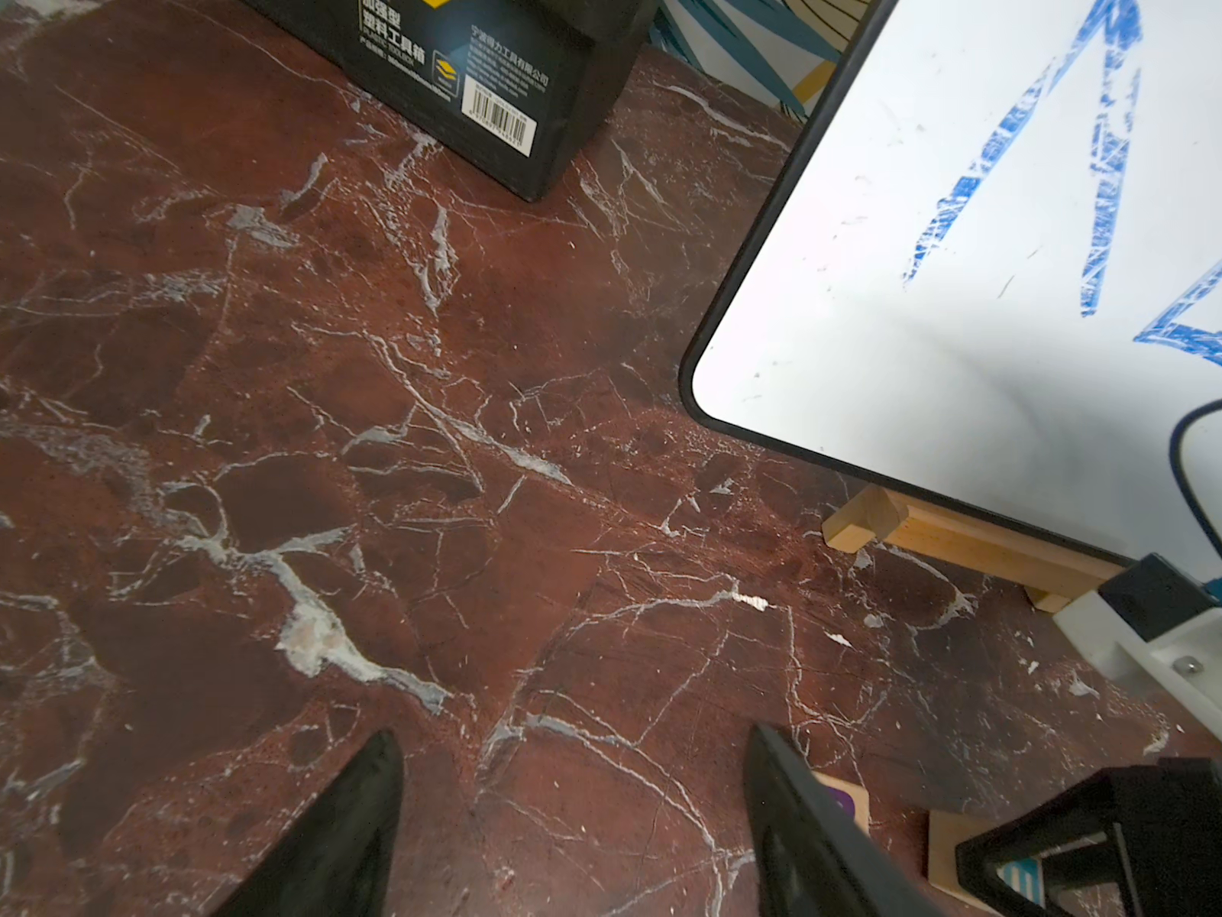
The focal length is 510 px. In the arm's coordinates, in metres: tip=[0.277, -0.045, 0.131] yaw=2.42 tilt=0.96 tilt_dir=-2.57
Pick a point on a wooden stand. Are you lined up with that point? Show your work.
Wooden stand: at (951, 540)
Going straight down, the gripper lands at: (458, 730)
Offset right in the image ≈ 0.212 m
Offset up in the image ≈ 0.073 m
Image right, in the arm's axes = (cos(yaw), sin(yaw)) = (cos(2.42), sin(2.42)) = (-0.751, 0.661)
Image up, in the arm's axes = (-sin(yaw), cos(yaw)) = (-0.661, -0.751)
Move = offset right · image right + offset up · image up = 0.212 · (-0.751, 0.661) + 0.073 · (-0.661, -0.751) = (-0.207, 0.085) m
Goal = tip + move = (0.277, -0.045) + (-0.207, 0.085) = (0.070, 0.040) m
Distance to move = √((-0.207)² + 0.085²) = 0.224 m
Lined up (within 0.02 m)? 0.224 ≥ 0.02, so no
